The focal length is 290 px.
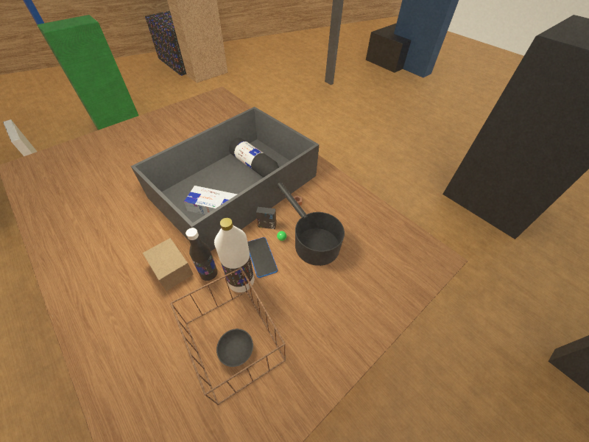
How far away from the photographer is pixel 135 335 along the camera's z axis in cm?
86.2

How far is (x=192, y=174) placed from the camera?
1298 millimetres

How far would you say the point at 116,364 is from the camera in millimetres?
813

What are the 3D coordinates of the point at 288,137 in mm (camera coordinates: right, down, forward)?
(-24, -366, 1279)

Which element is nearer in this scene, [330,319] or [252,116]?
[330,319]

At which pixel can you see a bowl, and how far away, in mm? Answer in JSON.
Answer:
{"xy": [234, 348], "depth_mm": 842}

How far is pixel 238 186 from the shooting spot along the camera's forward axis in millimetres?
1257

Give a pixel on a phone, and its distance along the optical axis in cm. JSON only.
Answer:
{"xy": [261, 257], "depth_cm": 103.0}

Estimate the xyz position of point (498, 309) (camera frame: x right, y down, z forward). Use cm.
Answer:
(110.3, 47.5, 157.7)

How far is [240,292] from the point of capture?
3.125 feet

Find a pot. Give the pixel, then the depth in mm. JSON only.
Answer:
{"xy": [316, 234], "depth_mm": 1103}

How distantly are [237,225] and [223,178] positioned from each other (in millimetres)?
306

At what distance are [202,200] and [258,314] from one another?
1.628 ft

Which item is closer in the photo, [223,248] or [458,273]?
[223,248]

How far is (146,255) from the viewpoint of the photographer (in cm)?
94.6

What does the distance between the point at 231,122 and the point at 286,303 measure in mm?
825

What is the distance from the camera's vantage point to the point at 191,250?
863 mm

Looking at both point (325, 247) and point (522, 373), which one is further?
point (522, 373)

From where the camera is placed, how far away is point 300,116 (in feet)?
8.96

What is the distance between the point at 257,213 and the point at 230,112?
84.4 centimetres

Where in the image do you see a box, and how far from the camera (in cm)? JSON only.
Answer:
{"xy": [168, 264], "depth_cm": 92.9}
